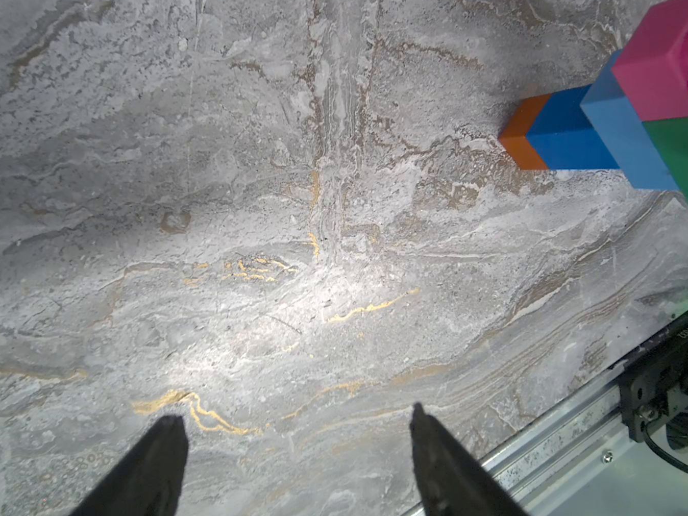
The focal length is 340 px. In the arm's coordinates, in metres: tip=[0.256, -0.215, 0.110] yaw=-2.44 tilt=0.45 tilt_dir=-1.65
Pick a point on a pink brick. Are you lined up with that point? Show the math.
Pink brick: at (672, 40)
Spot straight below the gripper: (242, 312)
Gap right in the image ~ 0.144 m
Gap up in the image ~ 0.113 m
Image right, in the arm's axes = (cos(yaw), sin(yaw)) = (cos(-2.44), sin(-2.44)) = (-0.764, -0.645)
Image up, in the arm's axes = (-sin(yaw), cos(yaw)) = (0.645, -0.764)
Move = gap right * image right + gap up * image up = 0.144 * (-0.764, -0.645) + 0.113 * (0.645, -0.764) = (-0.037, -0.179) m
Goal = tip + move = (0.256, -0.215) + (-0.037, -0.179) = (0.219, -0.394) m
Distance to move = sqrt((-0.037)**2 + (-0.179)**2) = 0.183 m
Lined up (within 0.02 m)? 0.183 >= 0.02, so no
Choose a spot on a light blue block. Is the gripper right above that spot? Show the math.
Light blue block: at (608, 108)
Spot straight below the gripper: (242, 312)
Gap right in the image ~ 0.156 m
Gap up in the image ~ 0.096 m
Image right, in the arm's axes = (cos(yaw), sin(yaw)) = (cos(-2.44), sin(-2.44)) = (-0.764, -0.645)
Image up, in the arm's axes = (-sin(yaw), cos(yaw)) = (0.645, -0.764)
Move = gap right * image right + gap up * image up = 0.156 * (-0.764, -0.645) + 0.096 * (0.645, -0.764) = (-0.057, -0.174) m
Goal = tip + move = (0.256, -0.215) + (-0.057, -0.174) = (0.199, -0.389) m
Distance to move = sqrt((-0.057)**2 + (-0.174)**2) = 0.183 m
Lined up (within 0.02 m)? 0.183 >= 0.02, so no
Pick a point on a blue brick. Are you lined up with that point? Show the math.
Blue brick: at (564, 138)
Spot straight below the gripper: (242, 312)
Gap right in the image ~ 0.171 m
Gap up in the image ~ 0.088 m
Image right, in the arm's axes = (cos(yaw), sin(yaw)) = (cos(-2.44), sin(-2.44)) = (-0.764, -0.645)
Image up, in the arm's axes = (-sin(yaw), cos(yaw)) = (0.645, -0.764)
Move = gap right * image right + gap up * image up = 0.171 * (-0.764, -0.645) + 0.088 * (0.645, -0.764) = (-0.074, -0.178) m
Goal = tip + move = (0.256, -0.215) + (-0.074, -0.178) = (0.182, -0.393) m
Distance to move = sqrt((-0.074)**2 + (-0.178)**2) = 0.193 m
Lined up (within 0.02 m)? 0.193 >= 0.02, so no
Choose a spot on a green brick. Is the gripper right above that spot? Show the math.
Green brick: at (680, 136)
Spot straight below the gripper: (242, 312)
Gap right in the image ~ 0.168 m
Gap up in the image ~ 0.083 m
Image right, in the arm's axes = (cos(yaw), sin(yaw)) = (cos(-2.44), sin(-2.44)) = (-0.764, -0.645)
Image up, in the arm's axes = (-sin(yaw), cos(yaw)) = (0.645, -0.764)
Move = gap right * image right + gap up * image up = 0.168 * (-0.764, -0.645) + 0.083 * (0.645, -0.764) = (-0.075, -0.172) m
Goal = tip + move = (0.256, -0.215) + (-0.075, -0.172) = (0.181, -0.387) m
Distance to move = sqrt((-0.075)**2 + (-0.172)**2) = 0.188 m
Lined up (within 0.02 m)? 0.188 >= 0.02, so no
